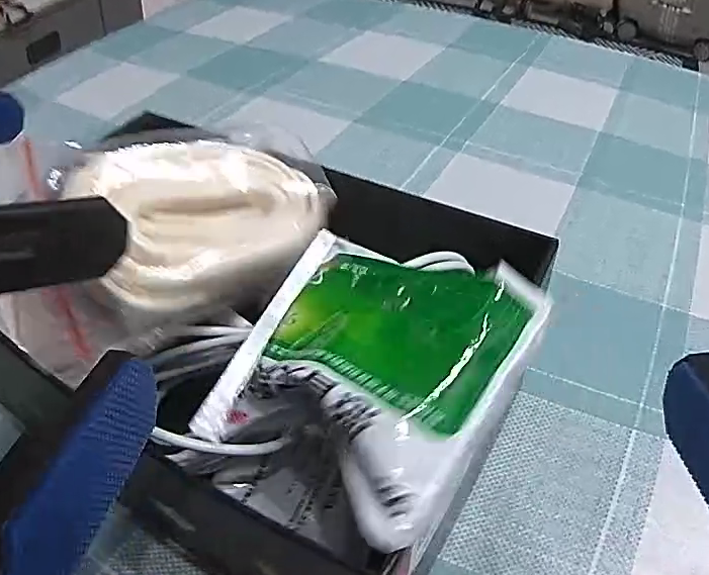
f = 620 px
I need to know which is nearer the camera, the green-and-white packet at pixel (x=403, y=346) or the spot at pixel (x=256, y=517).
It looks like the spot at pixel (x=256, y=517) is nearer.
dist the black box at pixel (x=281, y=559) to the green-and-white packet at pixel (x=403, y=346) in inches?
About 2.3 inches apart.
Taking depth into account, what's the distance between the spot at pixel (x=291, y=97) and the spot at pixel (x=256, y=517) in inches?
Roughly 13.2 inches.
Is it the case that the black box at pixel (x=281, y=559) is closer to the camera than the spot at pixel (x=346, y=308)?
yep
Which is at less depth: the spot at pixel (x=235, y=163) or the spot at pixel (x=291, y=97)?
The spot at pixel (x=235, y=163).
